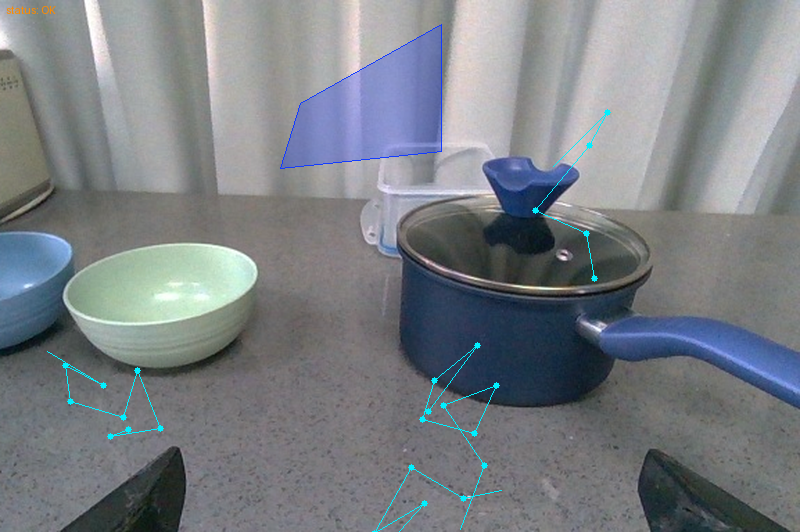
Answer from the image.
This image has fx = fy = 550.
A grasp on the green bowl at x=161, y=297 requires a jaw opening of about 0.117m.
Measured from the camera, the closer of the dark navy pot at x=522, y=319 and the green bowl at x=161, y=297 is the dark navy pot.
